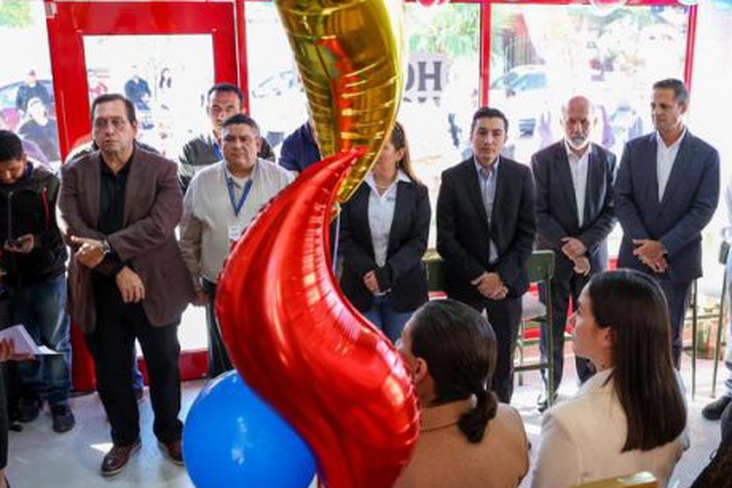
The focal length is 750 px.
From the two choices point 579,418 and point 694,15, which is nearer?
point 579,418

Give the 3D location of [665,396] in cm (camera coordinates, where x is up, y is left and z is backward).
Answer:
(-31, -61, -148)

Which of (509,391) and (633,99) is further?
(633,99)

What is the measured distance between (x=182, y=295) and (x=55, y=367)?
0.97 meters

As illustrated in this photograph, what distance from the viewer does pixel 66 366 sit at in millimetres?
3918

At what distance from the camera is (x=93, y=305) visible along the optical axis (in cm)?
332

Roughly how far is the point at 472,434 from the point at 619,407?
1.13 feet

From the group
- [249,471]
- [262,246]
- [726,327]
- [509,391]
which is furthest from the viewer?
[726,327]

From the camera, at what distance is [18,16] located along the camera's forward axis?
3.97m

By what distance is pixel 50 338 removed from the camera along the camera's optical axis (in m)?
3.74

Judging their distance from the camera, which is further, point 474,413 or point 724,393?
point 724,393

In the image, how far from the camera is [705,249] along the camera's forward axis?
5833 millimetres

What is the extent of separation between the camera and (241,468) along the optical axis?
1.27 meters

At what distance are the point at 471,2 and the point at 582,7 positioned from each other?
78 cm

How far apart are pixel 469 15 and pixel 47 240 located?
2.77m

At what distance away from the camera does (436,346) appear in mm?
1373

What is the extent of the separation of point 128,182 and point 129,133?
206 mm

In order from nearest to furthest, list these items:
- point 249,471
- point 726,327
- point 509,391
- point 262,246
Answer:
point 262,246
point 249,471
point 509,391
point 726,327

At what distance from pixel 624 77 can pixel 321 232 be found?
4.62m

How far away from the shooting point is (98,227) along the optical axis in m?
3.29

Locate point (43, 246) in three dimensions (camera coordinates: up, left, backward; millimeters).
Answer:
(-5, 1442, -3545)

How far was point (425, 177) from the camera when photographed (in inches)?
193

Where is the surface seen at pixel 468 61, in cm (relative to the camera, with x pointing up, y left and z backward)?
(118, -67, -476)
